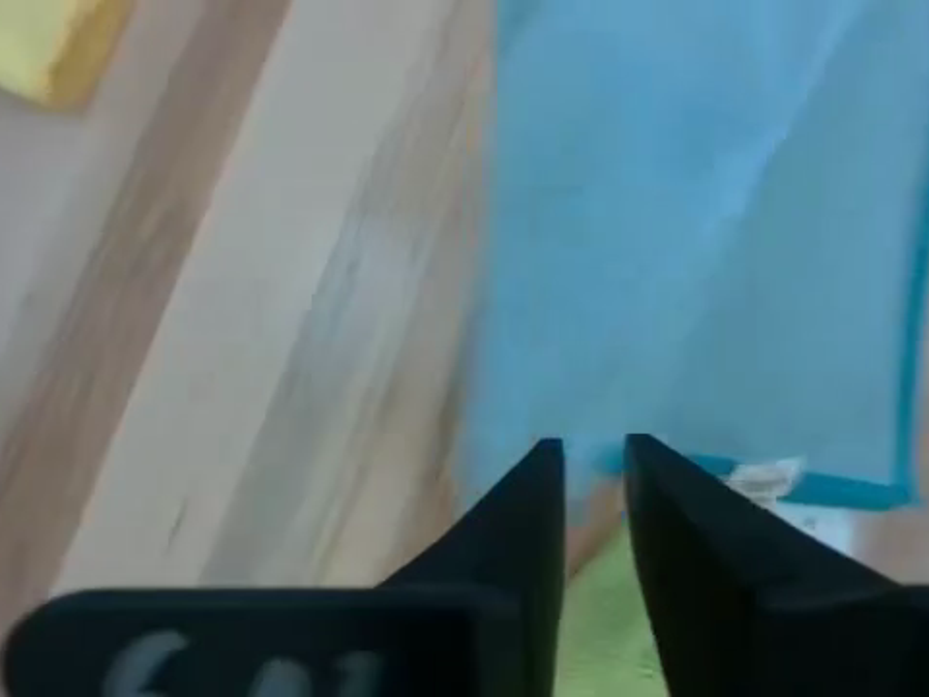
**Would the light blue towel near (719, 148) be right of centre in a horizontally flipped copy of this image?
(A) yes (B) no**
B

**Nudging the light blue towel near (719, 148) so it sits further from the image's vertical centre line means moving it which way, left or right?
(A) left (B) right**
B

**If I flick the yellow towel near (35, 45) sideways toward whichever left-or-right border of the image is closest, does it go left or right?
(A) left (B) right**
A

